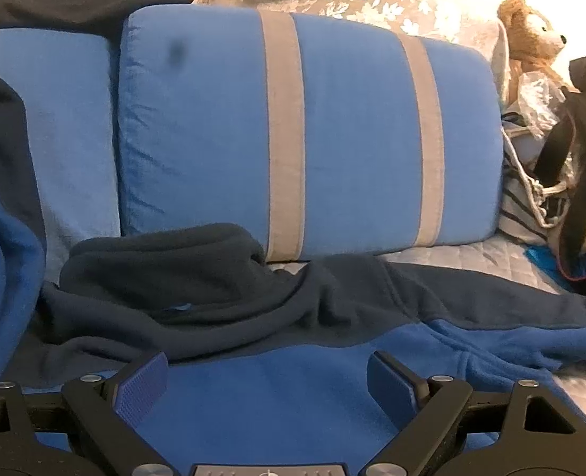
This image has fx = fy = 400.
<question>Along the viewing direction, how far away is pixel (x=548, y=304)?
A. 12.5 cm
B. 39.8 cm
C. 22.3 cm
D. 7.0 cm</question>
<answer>B. 39.8 cm</answer>
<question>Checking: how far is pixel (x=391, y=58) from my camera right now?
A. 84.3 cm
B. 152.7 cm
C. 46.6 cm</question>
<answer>C. 46.6 cm</answer>
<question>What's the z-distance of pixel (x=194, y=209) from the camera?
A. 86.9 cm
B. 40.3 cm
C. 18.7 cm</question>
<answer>B. 40.3 cm</answer>
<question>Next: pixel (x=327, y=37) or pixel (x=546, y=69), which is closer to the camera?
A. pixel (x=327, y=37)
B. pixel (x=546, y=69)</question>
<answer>A. pixel (x=327, y=37)</answer>
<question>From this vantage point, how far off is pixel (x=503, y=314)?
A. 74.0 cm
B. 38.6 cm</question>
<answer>B. 38.6 cm</answer>
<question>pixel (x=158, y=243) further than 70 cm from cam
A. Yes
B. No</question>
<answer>B. No</answer>
